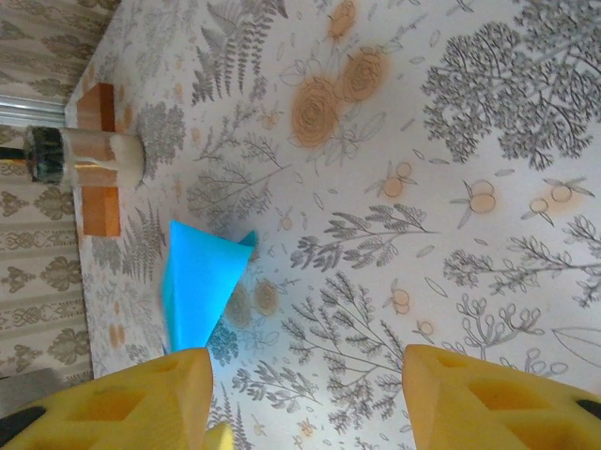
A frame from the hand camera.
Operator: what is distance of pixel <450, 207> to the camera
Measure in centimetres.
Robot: 17.8
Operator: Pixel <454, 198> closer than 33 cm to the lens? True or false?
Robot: True
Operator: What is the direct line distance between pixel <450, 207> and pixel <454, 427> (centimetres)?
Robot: 13.0
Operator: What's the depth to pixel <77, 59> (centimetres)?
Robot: 59.4
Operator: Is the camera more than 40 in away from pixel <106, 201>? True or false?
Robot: False
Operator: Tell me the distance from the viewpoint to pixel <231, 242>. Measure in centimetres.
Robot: 29.0
